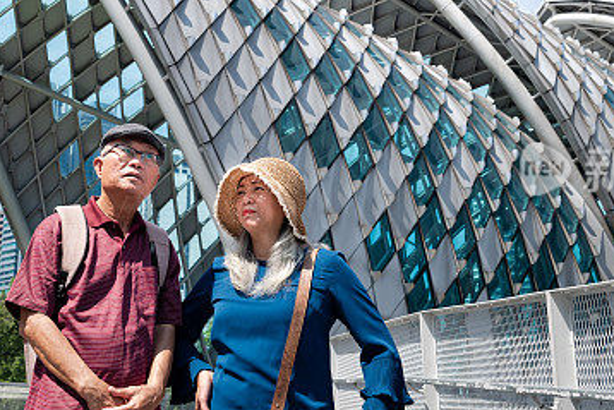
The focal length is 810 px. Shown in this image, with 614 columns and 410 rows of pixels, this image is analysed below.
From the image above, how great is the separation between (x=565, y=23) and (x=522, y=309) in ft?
131

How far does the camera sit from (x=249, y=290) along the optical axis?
103 inches

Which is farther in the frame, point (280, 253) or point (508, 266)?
point (508, 266)

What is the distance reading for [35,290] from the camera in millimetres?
2468

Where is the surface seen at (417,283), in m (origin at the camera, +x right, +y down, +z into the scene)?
(2.66, 1.92, 20.49)

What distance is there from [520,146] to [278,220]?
2352cm

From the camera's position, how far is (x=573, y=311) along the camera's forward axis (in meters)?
3.84

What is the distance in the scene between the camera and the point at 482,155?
925 inches

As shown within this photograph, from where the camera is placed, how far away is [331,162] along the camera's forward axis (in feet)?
64.6

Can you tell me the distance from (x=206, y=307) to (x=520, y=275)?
21.2 meters

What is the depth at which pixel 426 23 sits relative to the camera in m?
38.5

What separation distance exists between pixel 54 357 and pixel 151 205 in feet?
90.1

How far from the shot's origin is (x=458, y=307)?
17.2 ft

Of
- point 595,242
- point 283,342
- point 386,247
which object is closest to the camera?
point 283,342

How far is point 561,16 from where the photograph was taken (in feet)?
135

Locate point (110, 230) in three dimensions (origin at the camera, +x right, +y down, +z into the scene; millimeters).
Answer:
(-661, 86, 2669)

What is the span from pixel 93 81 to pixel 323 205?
11.5 metres

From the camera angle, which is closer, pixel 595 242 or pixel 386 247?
pixel 386 247

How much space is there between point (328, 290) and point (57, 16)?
24761 mm

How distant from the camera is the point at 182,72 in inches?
670

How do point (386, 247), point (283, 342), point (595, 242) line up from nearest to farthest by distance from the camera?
point (283, 342) < point (386, 247) < point (595, 242)

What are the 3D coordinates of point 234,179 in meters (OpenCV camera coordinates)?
(-0.26, -0.09, 2.82)

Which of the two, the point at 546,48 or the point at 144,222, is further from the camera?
the point at 546,48
